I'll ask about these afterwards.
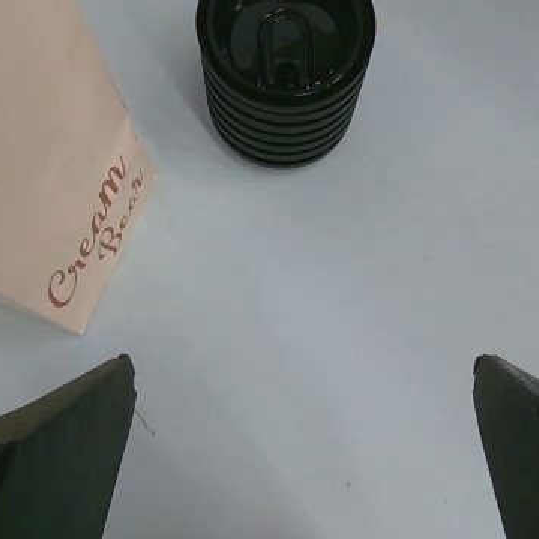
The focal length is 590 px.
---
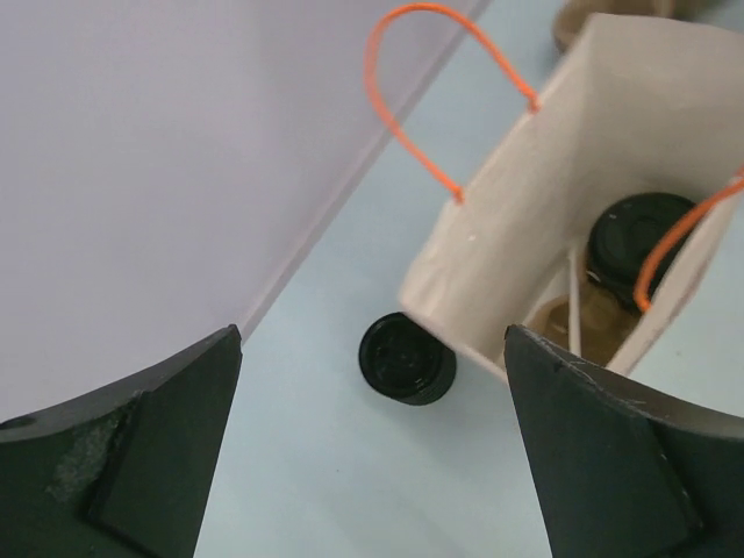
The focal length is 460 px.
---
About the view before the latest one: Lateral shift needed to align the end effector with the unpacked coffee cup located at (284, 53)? 0.010 meters left
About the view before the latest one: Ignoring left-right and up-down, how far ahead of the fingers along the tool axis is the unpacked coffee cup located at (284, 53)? about 0.212 meters
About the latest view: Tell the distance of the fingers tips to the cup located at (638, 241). about 0.305 meters
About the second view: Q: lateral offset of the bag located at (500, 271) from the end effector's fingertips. 0.106 meters right
